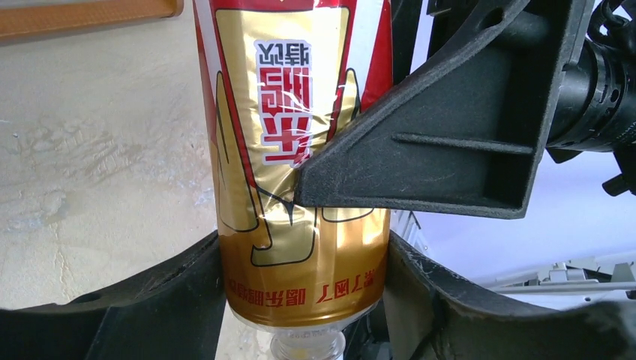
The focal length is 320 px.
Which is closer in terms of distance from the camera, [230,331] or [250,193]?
[250,193]

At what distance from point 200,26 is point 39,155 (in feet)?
0.86

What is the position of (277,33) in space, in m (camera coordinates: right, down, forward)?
(-0.013, -0.041, 0.089)

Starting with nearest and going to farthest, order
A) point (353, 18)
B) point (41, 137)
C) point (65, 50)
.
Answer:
point (353, 18)
point (41, 137)
point (65, 50)

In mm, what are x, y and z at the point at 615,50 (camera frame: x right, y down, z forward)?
(138, -62, 151)

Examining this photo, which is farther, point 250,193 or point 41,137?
point 41,137

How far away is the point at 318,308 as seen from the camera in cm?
10.8

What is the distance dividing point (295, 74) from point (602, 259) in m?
0.80

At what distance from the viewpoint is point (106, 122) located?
1.009ft

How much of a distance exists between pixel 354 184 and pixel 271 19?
0.05 meters

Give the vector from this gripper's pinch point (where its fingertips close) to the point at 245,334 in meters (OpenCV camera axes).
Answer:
(-0.080, 0.148, 0.218)

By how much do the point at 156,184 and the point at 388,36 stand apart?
302mm

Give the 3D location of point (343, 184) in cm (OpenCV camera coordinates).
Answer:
(0.7, 0.0, 10.1)

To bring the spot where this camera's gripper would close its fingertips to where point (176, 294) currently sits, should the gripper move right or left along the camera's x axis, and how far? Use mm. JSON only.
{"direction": "left", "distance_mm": 31}

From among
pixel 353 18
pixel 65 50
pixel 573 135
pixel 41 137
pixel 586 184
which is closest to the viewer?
pixel 353 18

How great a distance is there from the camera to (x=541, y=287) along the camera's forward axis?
69.6cm

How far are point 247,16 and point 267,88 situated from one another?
19 millimetres

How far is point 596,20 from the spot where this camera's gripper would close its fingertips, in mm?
170

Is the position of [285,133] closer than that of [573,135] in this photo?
Yes

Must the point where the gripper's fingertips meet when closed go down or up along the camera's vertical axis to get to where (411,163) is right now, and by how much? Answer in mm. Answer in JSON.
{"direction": "up", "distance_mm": 30}

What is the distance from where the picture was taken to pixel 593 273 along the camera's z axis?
661mm

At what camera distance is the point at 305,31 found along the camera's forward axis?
0.297 feet

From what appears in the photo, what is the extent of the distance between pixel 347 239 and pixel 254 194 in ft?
0.11

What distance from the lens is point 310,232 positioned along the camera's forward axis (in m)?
0.10

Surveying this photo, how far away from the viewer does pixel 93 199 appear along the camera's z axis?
0.934 feet

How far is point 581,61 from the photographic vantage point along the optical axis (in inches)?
5.48

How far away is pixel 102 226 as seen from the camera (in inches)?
11.22
